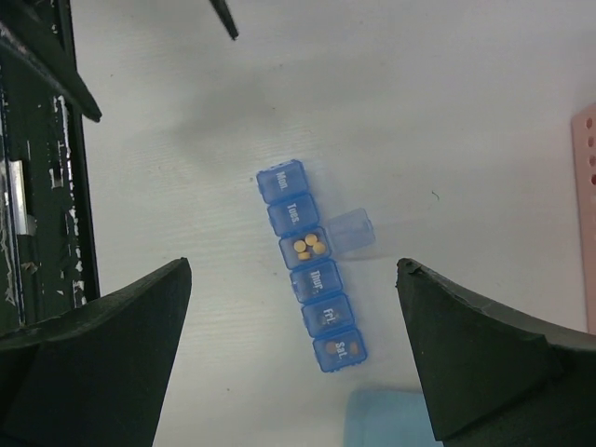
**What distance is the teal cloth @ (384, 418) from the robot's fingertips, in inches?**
8.2 inches

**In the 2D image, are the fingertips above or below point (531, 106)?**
below

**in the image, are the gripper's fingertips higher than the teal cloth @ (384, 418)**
yes

